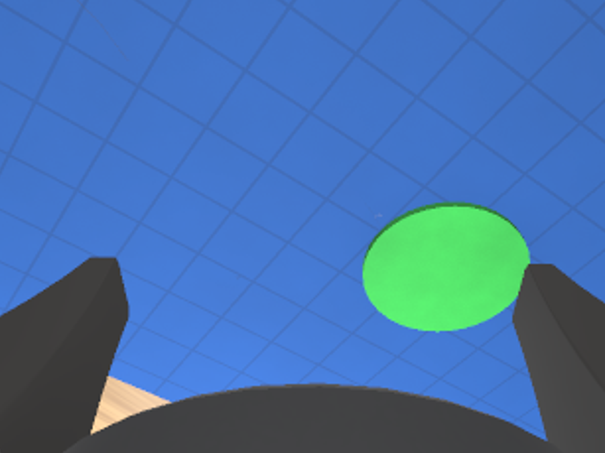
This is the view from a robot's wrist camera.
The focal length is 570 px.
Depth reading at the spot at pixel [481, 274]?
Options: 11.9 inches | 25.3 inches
11.9 inches
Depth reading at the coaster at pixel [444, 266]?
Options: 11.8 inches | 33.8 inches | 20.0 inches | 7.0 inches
11.8 inches
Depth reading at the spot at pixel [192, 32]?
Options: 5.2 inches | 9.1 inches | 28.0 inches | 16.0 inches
9.1 inches
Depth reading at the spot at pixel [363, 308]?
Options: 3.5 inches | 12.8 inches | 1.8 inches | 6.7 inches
12.8 inches
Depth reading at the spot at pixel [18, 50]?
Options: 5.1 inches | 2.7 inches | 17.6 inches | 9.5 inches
9.5 inches
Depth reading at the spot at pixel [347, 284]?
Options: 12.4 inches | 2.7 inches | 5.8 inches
12.4 inches
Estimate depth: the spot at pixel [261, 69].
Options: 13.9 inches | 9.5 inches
9.5 inches
